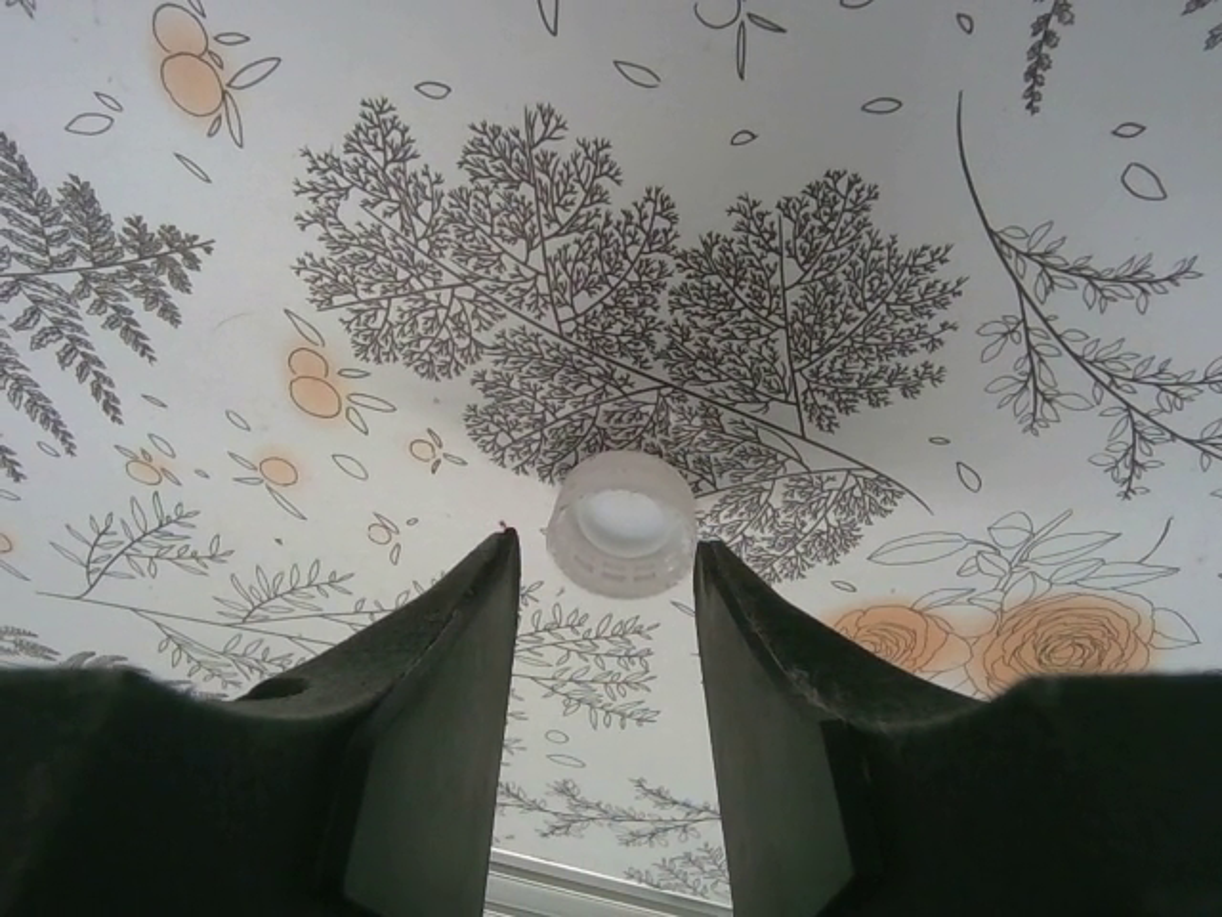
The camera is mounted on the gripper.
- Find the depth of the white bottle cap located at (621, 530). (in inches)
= 6.1
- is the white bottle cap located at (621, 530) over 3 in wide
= No.
